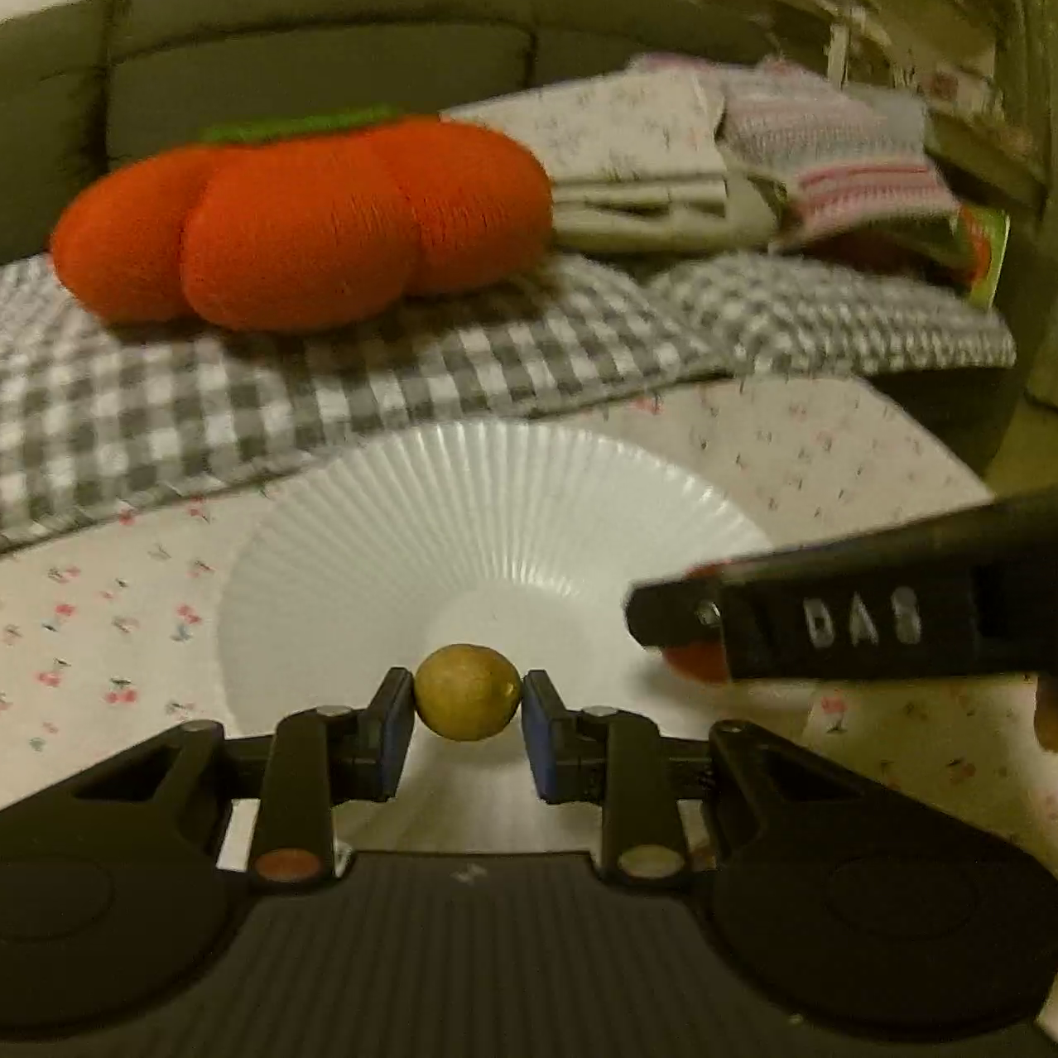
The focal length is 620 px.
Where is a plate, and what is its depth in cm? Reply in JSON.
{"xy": [507, 536], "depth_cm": 26.9}
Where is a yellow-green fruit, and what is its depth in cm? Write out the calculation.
Position in the image: (465, 690)
Edges: (466, 644), (466, 741)
Size in the image = 741 - 644 = 97 px
Actual size ~ 2.4 cm
Depth = focal length * actual size / size in the image = 620 * 2.4 / 97 = 15.3 cm
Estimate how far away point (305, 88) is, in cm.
61.1
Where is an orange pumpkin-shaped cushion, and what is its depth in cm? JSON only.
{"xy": [295, 233], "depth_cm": 27.2}
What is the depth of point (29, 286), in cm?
47.8
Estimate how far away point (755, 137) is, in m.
0.502
